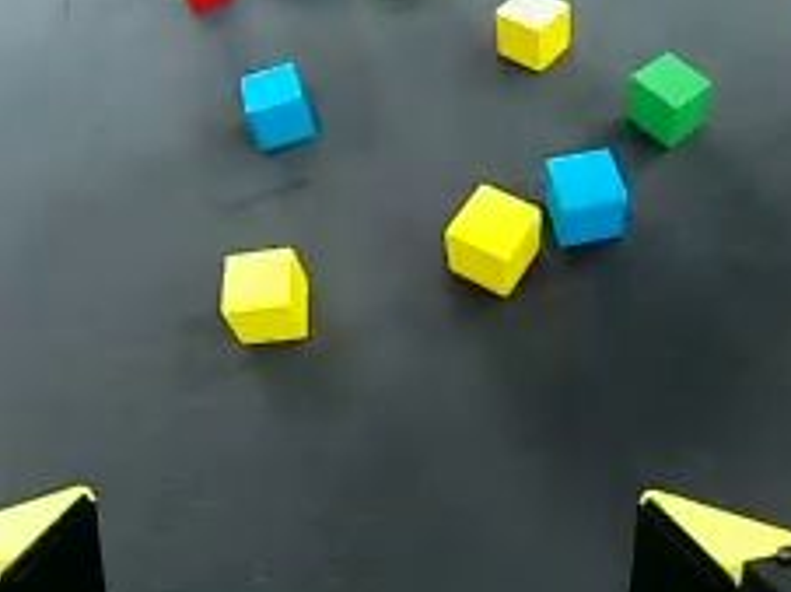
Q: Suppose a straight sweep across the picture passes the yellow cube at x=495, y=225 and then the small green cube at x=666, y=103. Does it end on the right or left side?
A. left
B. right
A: B
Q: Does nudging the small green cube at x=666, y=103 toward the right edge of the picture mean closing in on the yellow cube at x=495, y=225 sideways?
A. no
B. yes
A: A
